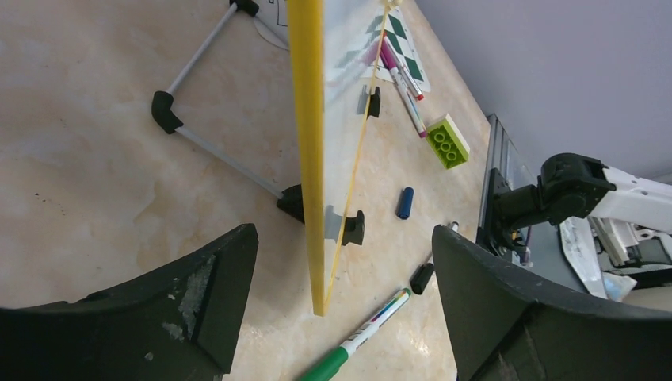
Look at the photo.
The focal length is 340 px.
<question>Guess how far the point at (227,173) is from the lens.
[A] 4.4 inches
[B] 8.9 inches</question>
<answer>[B] 8.9 inches</answer>
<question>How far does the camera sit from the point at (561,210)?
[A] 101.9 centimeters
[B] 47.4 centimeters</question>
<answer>[B] 47.4 centimeters</answer>
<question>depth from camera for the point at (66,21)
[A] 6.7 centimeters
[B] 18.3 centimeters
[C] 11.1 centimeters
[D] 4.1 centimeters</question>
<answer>[B] 18.3 centimeters</answer>
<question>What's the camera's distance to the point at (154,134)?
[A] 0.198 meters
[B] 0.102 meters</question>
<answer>[A] 0.198 meters</answer>
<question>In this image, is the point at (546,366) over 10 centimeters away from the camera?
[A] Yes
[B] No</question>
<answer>[B] No</answer>
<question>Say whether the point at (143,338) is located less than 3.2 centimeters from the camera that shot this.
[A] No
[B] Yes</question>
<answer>[A] No</answer>
